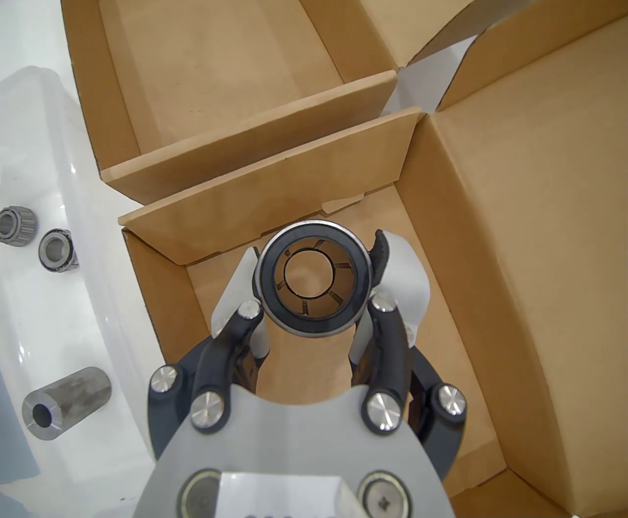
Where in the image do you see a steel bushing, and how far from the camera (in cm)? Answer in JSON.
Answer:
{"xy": [65, 402], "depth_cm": 15.6}

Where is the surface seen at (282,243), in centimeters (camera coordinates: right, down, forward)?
(-0.9, -0.3, 10.0)

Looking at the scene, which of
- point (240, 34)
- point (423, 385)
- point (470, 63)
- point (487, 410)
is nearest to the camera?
point (423, 385)

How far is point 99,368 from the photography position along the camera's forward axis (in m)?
0.201

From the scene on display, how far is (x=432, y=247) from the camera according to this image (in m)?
0.189

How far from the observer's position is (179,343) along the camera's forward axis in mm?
154

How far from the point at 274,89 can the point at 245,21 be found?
0.084 metres

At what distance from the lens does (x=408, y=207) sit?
200mm

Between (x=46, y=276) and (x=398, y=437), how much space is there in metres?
0.305

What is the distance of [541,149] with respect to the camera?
4.74 inches

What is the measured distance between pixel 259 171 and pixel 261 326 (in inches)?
3.81

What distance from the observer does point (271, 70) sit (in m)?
0.218

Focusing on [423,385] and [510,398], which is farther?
[510,398]

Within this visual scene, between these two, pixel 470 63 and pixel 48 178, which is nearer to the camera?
pixel 470 63

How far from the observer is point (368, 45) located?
0.530 feet

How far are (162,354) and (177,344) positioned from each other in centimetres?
1.8

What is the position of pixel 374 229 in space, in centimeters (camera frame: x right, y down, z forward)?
(6.1, -1.8, 20.6)

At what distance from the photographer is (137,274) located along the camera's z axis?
142 mm
